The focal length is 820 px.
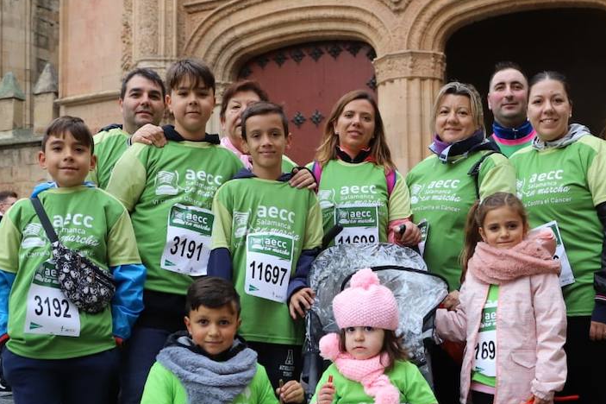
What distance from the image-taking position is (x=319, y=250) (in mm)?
3485

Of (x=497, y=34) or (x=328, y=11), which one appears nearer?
(x=328, y=11)

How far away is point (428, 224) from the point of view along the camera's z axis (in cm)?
358

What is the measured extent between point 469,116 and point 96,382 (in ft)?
6.27

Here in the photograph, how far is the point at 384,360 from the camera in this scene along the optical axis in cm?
282

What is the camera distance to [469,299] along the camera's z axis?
10.2 ft

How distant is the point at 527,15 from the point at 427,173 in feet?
39.4

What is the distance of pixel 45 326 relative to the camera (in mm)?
2994

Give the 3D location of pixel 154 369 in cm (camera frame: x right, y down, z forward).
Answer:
(-53, 60, 295)

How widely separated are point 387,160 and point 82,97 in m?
10.3

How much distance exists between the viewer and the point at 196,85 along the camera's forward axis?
358 centimetres

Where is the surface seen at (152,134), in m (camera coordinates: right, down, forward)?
(-0.64, -0.29, 3.61)

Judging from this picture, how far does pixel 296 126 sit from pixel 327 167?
8.47 meters

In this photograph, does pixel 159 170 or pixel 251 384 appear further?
pixel 159 170

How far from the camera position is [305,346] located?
322 centimetres

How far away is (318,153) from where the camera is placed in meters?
3.79

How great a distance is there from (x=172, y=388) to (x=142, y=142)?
46.3 inches

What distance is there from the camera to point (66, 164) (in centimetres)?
322

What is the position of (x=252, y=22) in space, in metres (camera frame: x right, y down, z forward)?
(-0.71, -2.58, 12.16)

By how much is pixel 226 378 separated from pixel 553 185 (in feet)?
5.18

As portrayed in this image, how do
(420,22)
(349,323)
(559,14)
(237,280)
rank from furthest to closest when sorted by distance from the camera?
(559,14), (420,22), (237,280), (349,323)

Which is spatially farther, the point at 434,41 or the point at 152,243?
the point at 434,41

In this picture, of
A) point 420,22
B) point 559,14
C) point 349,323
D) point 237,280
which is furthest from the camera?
point 559,14
